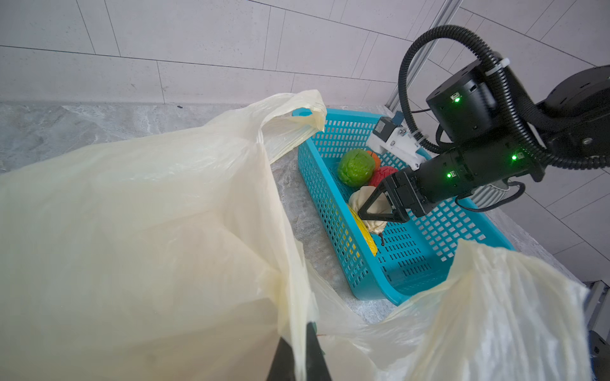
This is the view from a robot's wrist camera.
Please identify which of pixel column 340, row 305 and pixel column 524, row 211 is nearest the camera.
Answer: pixel column 340, row 305
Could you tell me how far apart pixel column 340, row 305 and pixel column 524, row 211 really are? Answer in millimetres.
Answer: 669
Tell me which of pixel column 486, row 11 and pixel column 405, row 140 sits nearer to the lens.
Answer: pixel column 405, row 140
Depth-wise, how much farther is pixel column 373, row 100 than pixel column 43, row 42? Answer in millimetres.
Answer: 436
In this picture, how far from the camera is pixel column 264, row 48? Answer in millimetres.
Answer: 525
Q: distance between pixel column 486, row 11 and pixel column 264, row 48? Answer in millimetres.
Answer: 649
